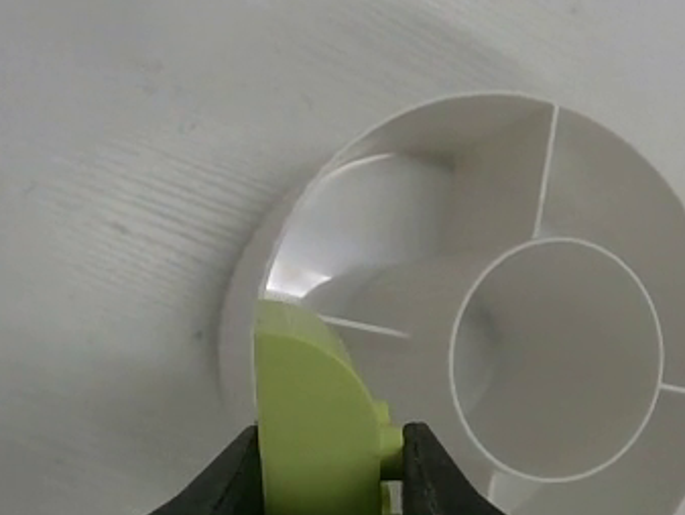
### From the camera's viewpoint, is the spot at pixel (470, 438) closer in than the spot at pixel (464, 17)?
Yes.

